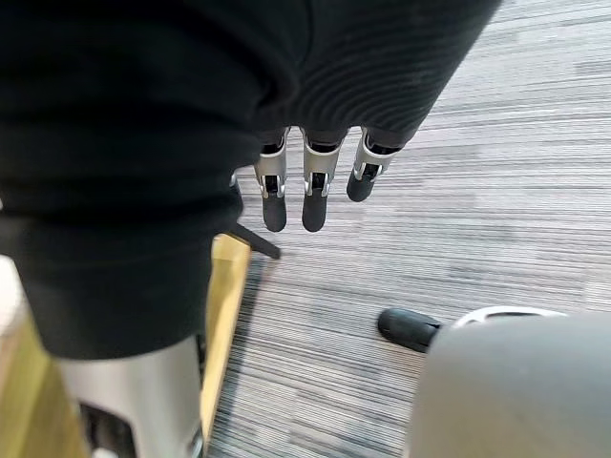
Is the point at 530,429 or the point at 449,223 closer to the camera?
the point at 530,429

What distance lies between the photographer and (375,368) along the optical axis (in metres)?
0.530

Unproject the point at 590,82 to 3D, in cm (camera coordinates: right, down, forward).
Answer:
(53.8, -28.8, 51.5)

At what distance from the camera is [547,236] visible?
48.1 centimetres

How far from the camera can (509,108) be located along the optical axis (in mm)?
558

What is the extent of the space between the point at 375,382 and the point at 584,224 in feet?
1.433

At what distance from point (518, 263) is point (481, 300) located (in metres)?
0.086

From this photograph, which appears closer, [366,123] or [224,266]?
[366,123]

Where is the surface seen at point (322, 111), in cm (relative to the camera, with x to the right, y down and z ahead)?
(0.6, -3.0, 6.7)

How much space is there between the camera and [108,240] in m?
0.043

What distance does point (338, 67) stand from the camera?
54mm

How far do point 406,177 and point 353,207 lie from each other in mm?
122

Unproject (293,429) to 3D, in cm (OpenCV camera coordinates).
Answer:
(-0.7, 36.7, 55.5)

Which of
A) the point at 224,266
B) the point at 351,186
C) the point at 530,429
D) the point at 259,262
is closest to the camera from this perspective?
the point at 530,429

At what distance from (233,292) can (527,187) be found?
57.7 cm

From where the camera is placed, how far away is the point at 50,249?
0.041 metres

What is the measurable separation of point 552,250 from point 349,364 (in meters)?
0.397

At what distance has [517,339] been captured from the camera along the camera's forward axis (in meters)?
0.124

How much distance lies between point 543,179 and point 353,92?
2.020 ft

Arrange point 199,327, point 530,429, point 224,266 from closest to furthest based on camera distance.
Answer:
point 199,327, point 530,429, point 224,266

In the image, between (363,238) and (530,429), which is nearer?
(530,429)

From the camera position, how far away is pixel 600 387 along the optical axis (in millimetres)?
96

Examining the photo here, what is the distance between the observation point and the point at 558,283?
460 millimetres
